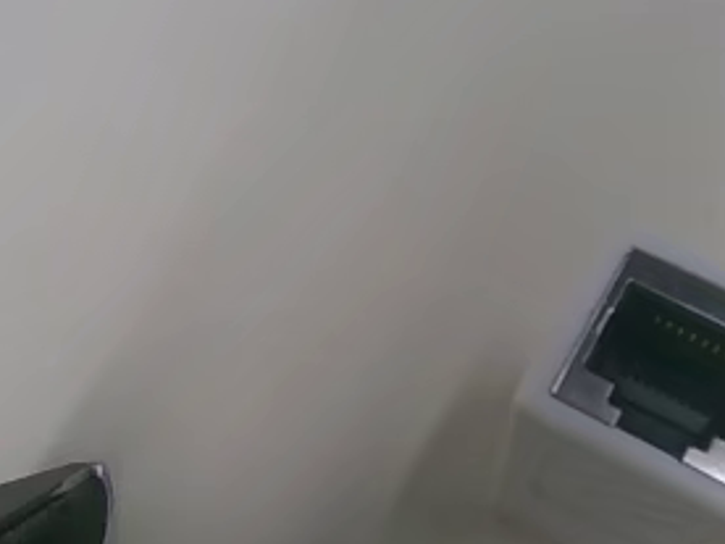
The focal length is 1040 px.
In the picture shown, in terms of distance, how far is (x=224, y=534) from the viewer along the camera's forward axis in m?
0.103

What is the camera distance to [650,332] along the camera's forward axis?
8.6cm

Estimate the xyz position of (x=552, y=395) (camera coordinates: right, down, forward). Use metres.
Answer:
(0.015, 0.010, 0.082)

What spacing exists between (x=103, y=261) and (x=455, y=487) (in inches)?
1.84

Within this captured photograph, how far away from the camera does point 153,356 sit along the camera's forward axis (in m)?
0.112

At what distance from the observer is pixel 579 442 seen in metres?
0.081

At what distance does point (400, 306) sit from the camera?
0.114 meters

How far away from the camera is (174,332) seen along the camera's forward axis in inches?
4.45

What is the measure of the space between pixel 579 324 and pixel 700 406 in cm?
1.2

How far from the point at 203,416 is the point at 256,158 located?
32 mm

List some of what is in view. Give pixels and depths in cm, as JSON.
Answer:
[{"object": "white coupler", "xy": [668, 416], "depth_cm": 8.3}]

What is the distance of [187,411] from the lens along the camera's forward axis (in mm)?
109

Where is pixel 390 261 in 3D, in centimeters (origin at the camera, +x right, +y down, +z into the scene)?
(0.3, -0.1, 11.5)

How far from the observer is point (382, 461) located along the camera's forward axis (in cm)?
10.5
